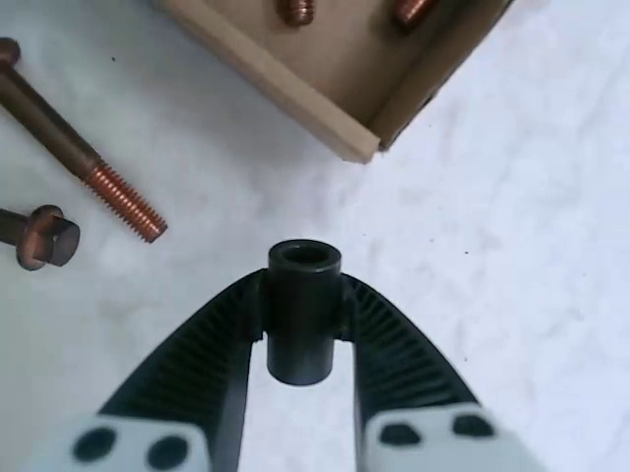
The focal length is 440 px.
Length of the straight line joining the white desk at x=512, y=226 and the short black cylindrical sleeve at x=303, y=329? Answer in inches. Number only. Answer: 3.4
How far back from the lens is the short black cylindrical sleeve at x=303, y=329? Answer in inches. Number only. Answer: 4.4
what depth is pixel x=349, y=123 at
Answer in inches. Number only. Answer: 4.0
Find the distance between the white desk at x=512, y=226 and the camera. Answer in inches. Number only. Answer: 6.1
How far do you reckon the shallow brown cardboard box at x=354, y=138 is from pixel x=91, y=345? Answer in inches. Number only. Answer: 4.5
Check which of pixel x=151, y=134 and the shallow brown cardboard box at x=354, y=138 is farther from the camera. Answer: pixel x=151, y=134
